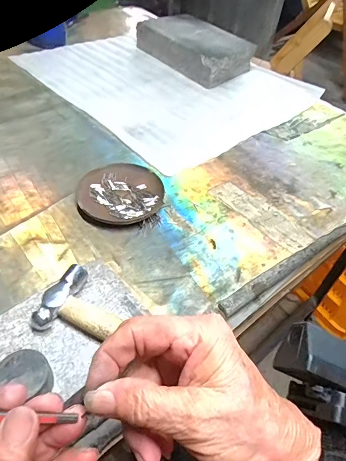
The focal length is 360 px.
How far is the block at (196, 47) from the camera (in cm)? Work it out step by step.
Edges: (138, 23), (246, 72)
Actual span ~ 26.4 cm
Span in pixels = sqrt((246 - 138)**2 + (72 - 23)**2) = 119 px
Distance = focal length * actual span / span in pixels = 360 * 26.4 / 119 = 79.9 cm
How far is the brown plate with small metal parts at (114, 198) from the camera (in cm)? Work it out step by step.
Edges: (75, 194), (164, 194)
Actual span ~ 12.1 cm
Span in pixels = 164 - 75 = 89 px
Distance = focal length * actual span / span in pixels = 360 * 12.1 / 89 = 48.9 cm
